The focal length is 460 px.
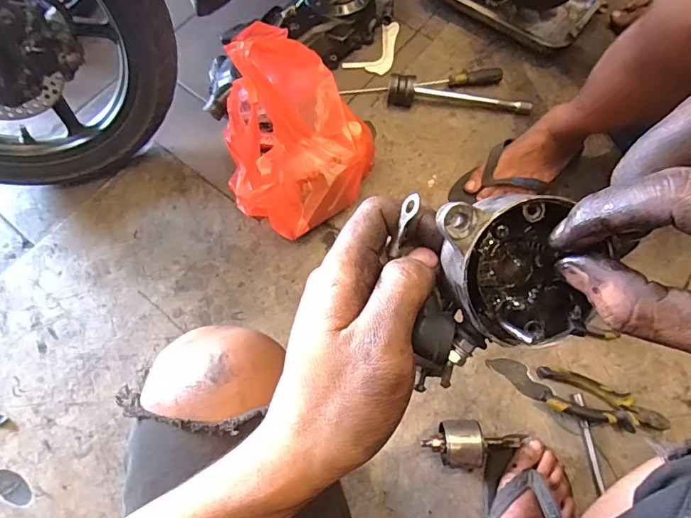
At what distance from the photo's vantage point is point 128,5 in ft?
2.06

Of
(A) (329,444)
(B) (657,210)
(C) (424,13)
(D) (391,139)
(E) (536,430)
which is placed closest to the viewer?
(B) (657,210)

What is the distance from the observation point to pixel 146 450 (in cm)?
28.0

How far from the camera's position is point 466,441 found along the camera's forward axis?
60.7cm

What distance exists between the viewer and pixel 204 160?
861 millimetres

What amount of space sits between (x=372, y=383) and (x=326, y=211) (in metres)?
0.58

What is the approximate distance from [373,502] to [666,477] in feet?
1.37

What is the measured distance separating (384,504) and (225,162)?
2.085 feet

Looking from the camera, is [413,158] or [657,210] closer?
[657,210]

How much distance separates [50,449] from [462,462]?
59.9cm

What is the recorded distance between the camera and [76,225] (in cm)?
80.0

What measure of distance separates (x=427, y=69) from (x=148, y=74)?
1.738 ft

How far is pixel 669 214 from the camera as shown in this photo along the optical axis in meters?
0.14

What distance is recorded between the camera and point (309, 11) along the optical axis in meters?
0.88

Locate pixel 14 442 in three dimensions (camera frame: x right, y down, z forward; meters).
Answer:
(-0.490, 0.272, 0.676)

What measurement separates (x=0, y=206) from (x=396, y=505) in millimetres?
835

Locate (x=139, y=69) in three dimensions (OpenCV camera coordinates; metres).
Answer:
(-0.318, -0.292, 0.703)

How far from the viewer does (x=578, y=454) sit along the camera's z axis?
654 mm

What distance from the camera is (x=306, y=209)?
728mm

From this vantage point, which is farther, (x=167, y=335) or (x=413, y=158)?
(x=413, y=158)

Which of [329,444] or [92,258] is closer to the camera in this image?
[329,444]

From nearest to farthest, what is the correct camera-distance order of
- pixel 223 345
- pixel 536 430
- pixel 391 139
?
pixel 223 345 → pixel 536 430 → pixel 391 139

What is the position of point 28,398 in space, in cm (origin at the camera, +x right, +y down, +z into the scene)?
(-48.2, 21.3, 69.5)
